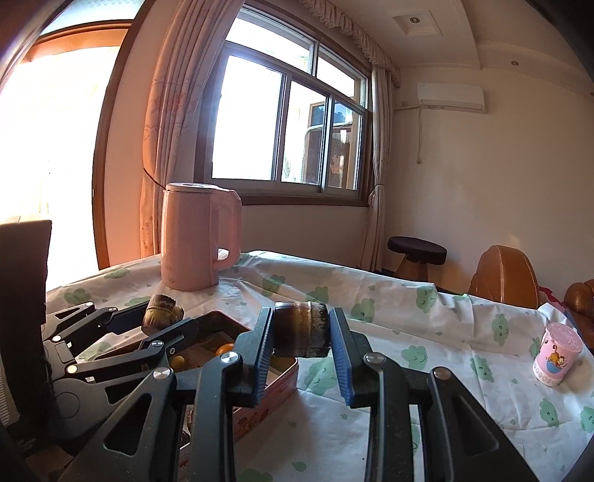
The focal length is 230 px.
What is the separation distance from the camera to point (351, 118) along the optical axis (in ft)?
6.53

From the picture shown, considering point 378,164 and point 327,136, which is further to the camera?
point 378,164

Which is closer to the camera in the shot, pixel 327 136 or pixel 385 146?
pixel 327 136

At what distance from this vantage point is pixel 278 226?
1560 millimetres

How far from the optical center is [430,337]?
0.33 metres

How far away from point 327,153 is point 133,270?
5.762 feet

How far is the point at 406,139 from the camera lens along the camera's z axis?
214.6 centimetres

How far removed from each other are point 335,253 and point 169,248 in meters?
1.80

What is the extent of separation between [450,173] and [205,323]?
2.54 metres

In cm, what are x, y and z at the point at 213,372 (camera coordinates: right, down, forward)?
(-3.0, 4.1, 6.8)

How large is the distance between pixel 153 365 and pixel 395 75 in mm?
3037

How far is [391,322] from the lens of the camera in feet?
1.21

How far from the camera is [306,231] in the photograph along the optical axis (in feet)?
5.81

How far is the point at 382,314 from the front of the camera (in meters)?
0.38

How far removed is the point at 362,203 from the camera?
2.25 meters

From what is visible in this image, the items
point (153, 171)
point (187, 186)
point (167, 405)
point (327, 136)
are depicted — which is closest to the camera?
point (167, 405)

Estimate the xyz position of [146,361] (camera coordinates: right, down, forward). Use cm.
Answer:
(-8.8, 6.1, 9.8)
